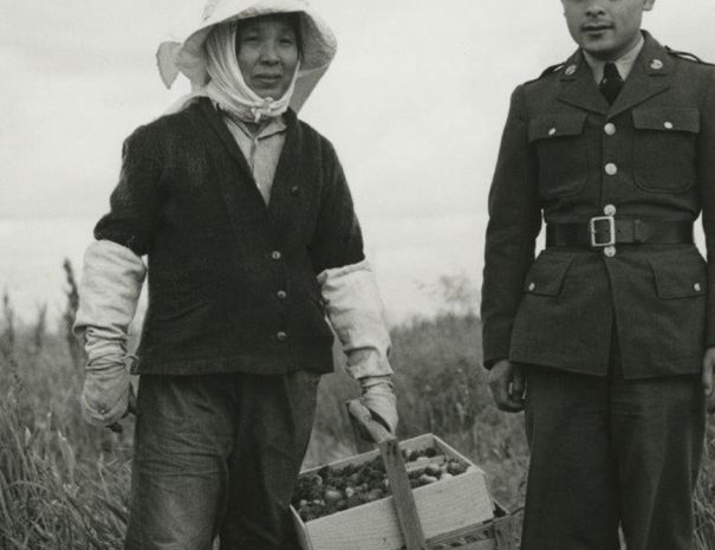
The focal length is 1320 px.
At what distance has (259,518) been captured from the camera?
12.6 ft

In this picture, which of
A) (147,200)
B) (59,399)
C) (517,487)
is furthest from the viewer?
(59,399)

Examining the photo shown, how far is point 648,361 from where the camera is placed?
3728 mm

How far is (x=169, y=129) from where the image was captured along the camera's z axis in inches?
148

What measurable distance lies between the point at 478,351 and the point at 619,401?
14.5ft

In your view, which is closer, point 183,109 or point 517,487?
point 183,109

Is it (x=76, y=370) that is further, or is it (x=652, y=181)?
(x=76, y=370)

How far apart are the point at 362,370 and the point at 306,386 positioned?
0.58 feet

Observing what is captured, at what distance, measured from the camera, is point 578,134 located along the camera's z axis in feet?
12.7

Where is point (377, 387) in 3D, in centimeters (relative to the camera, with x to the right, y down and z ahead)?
(6, 33, 393)

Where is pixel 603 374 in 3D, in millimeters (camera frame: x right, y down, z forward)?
(698, 282, 3741)

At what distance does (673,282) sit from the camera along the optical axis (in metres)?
3.77

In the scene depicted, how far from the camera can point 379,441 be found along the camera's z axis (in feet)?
12.0

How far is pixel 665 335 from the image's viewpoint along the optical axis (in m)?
3.74

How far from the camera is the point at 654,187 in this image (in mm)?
3828

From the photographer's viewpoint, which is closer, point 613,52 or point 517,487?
point 613,52

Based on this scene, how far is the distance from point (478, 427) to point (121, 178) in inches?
147

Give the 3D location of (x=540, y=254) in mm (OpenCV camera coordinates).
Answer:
(555, -61, 4005)

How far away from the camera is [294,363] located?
3.76 metres

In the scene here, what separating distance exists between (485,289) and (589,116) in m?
0.60

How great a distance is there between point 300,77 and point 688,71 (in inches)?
45.5

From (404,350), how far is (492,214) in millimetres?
4628

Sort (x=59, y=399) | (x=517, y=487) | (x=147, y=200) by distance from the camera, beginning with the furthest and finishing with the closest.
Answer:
(x=59, y=399) > (x=517, y=487) > (x=147, y=200)
